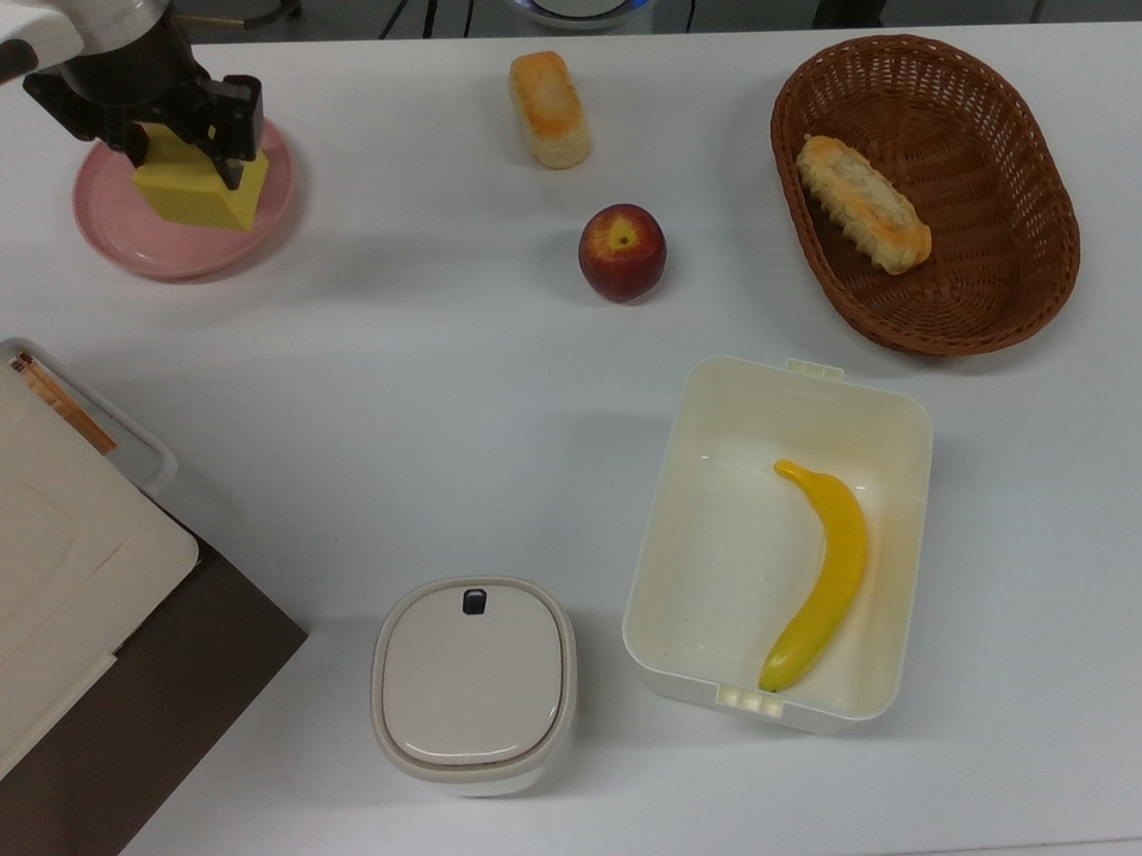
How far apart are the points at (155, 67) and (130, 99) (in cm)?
2.6
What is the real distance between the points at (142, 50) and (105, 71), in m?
0.024
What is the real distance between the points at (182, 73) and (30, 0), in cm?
10.5
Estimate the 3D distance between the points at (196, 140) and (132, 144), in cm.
6.4
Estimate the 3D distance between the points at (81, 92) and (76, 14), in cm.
8.0
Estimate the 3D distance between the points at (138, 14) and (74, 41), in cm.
3.5
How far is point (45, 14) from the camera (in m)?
0.527
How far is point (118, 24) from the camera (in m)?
0.553
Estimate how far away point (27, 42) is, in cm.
53.7
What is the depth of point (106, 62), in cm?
57.9
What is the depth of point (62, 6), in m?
0.528
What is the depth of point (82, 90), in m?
0.605
